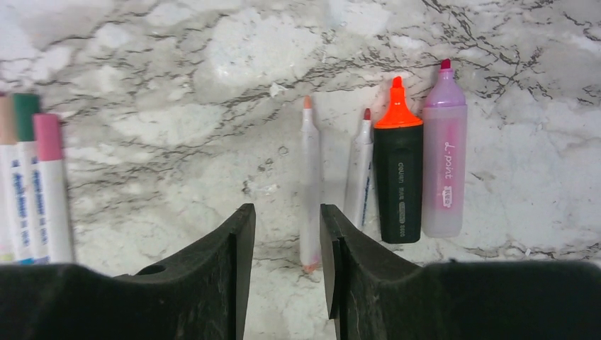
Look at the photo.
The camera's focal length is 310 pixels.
Query: Is the spot at <124, 59> located more distant from the camera compared to the spot at <324, 321>? Answer yes or no.
Result: no
Query: Camera-to-spot at <21, 111> range? Use centimetres. A rough figure will do. Digits only.
Result: 19
Query: Say whether the spot at <199, 215> sits closer to the lens than the spot at <457, 197> does. Answer yes or no.
Result: no
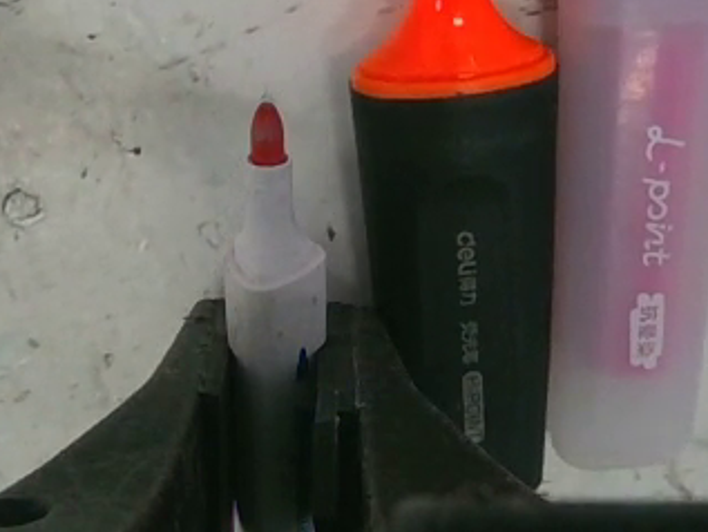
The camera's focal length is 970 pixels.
Query: Is the spot at <702, 314> located more distant from the camera compared to the spot at <327, 470>? Answer yes or no.
Result: yes
Query: Camera-to-spot at <336, 439> range? Use centimetres. A rough figure will do. Digits only.
Result: 9
Query: Say whether the spot at <362, 448> sits closer to the lens than the spot at <546, 112> does. Answer yes or no.
Result: yes
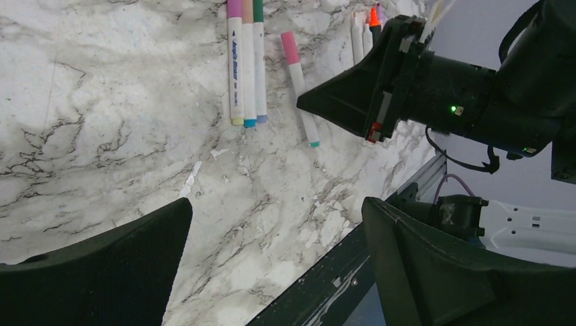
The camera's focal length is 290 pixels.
Query: Is the spot at <37, 43> located more distant from the camera compared to the spot at <312, 32>? Answer yes or no.
Result: no
Query: Camera-to-spot at <217, 75> range? Use centimetres. A rough figure will do. Digits only.
Result: 25
Query: Say whether the spot at <352, 255> sits closer to the lens than the spot at <48, 312> does. Answer yes or no.
Result: no
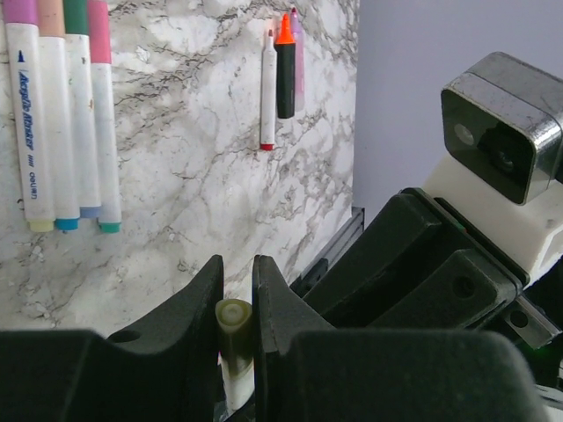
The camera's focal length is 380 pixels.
Query: Is the spot at <369, 149> located more distant from the camera compared to the spot at <405, 280>? Answer yes or no.
Result: yes
Query: Camera-to-spot at <142, 123> range? Use centimetres. A rough figure will do. Digits only.
Result: 24
Query: Say whether the spot at <417, 209> sits closer to the lens than the spot at <228, 56> does. Answer yes or no.
Result: yes
